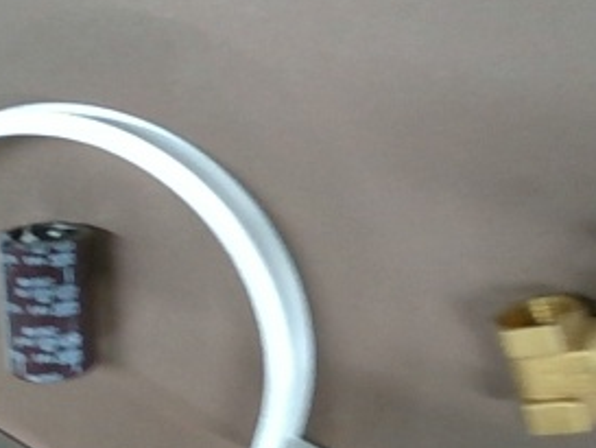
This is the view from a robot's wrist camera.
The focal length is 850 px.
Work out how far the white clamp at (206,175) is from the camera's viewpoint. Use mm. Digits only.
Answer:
252
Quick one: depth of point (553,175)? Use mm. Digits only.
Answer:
247
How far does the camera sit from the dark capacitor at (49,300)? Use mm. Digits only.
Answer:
261
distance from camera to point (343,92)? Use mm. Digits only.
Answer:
252
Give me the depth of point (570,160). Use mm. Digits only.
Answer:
245
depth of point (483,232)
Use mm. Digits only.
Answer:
255
